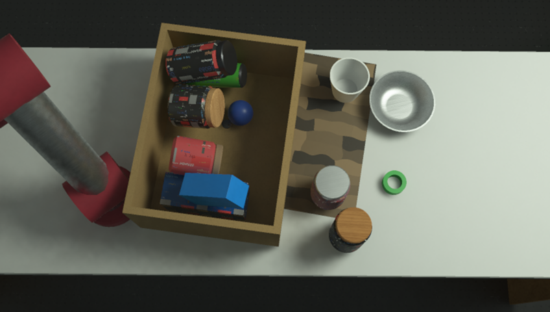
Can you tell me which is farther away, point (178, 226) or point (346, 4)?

Point (346, 4)

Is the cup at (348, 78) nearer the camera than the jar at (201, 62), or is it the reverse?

The jar

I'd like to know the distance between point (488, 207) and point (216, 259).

0.60 meters

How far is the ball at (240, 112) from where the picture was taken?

1.36 meters

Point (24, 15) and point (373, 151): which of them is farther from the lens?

Point (24, 15)

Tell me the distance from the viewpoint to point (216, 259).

1.33 meters

